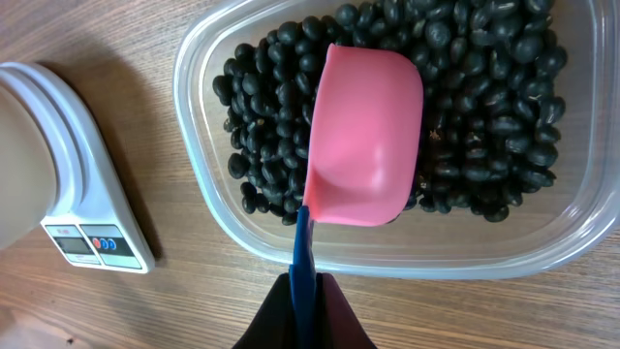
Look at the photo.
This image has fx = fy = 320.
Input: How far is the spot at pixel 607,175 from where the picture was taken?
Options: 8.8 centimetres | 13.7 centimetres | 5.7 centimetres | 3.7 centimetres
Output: 8.8 centimetres
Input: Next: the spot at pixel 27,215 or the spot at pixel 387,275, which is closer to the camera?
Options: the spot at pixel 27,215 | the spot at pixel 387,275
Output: the spot at pixel 387,275
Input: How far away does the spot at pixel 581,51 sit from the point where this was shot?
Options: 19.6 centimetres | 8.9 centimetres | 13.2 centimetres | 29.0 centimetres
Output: 13.2 centimetres
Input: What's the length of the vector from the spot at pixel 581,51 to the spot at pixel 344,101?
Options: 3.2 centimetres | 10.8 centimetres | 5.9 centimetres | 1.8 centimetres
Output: 10.8 centimetres
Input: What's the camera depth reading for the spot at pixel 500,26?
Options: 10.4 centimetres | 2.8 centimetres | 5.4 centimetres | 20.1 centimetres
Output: 10.4 centimetres
